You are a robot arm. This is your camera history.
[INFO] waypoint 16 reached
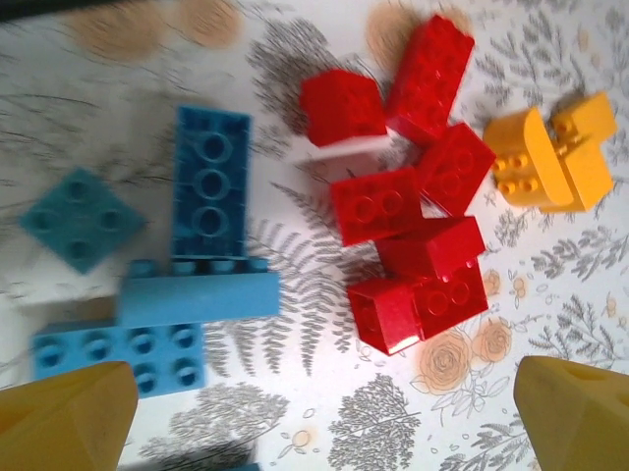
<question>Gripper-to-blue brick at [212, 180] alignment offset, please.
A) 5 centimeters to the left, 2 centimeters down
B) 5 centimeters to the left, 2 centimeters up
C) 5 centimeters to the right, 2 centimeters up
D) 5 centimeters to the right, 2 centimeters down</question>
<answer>B)</answer>
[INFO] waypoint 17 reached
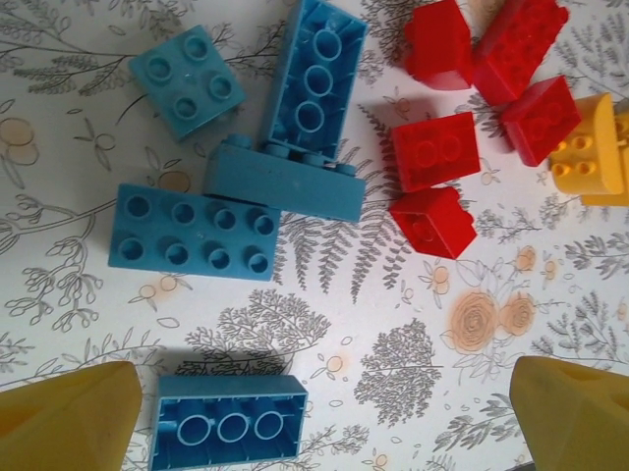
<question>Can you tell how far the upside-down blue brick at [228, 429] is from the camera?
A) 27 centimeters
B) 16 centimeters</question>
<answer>B)</answer>
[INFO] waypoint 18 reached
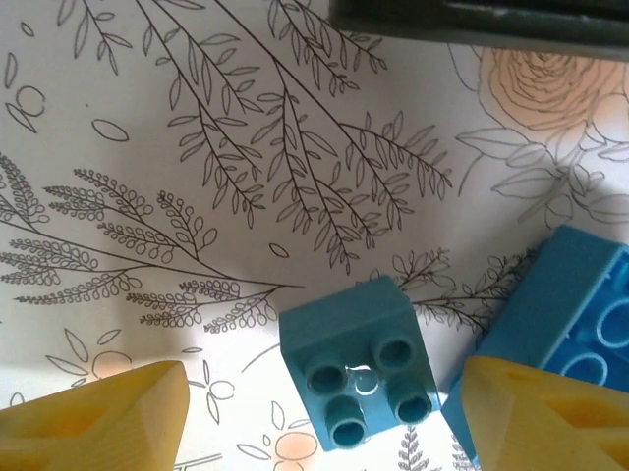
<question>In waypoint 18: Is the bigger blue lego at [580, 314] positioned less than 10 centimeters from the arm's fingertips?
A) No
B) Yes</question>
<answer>B)</answer>
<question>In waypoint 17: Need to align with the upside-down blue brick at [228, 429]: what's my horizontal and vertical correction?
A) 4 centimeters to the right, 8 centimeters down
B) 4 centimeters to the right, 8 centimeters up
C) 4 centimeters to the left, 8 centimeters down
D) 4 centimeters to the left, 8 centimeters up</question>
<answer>C)</answer>
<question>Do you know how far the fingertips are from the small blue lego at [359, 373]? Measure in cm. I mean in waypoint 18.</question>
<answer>1 centimeter</answer>
